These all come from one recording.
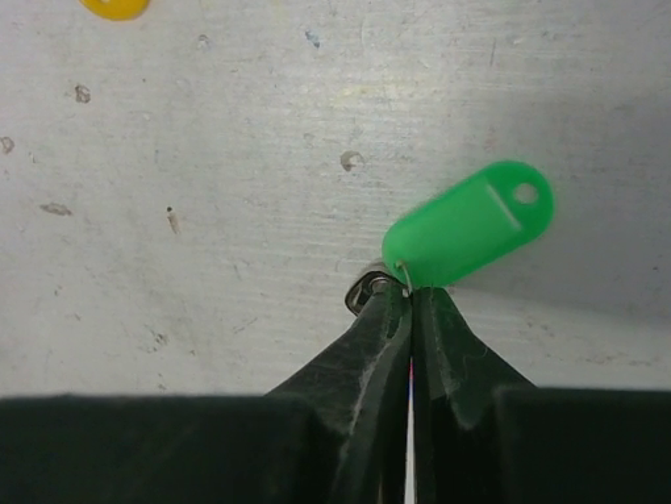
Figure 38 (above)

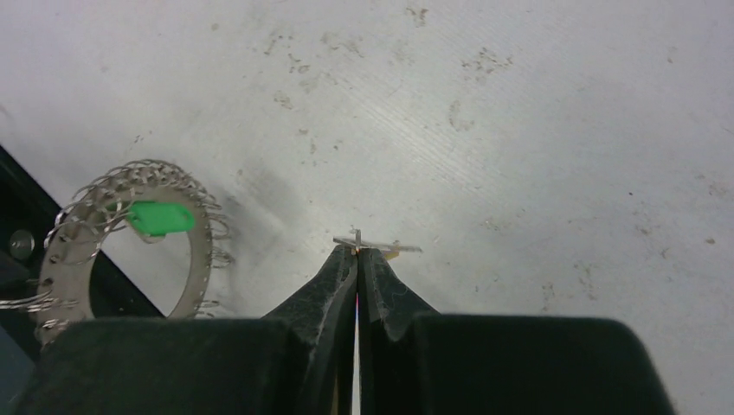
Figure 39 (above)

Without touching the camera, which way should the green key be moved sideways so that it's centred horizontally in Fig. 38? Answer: Left.
